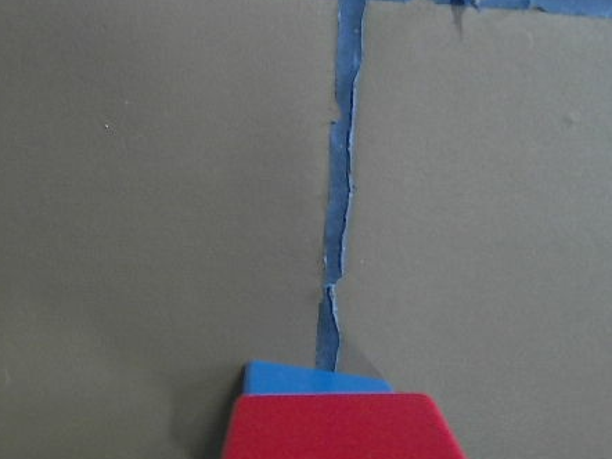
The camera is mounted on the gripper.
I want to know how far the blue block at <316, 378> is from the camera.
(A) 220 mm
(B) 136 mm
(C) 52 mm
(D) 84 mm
(A)
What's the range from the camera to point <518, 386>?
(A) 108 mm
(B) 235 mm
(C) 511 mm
(B)
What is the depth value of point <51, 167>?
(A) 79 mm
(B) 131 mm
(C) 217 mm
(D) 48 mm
(C)
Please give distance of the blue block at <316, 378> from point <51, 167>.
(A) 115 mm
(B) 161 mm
(A)
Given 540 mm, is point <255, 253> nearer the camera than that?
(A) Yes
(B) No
(A)
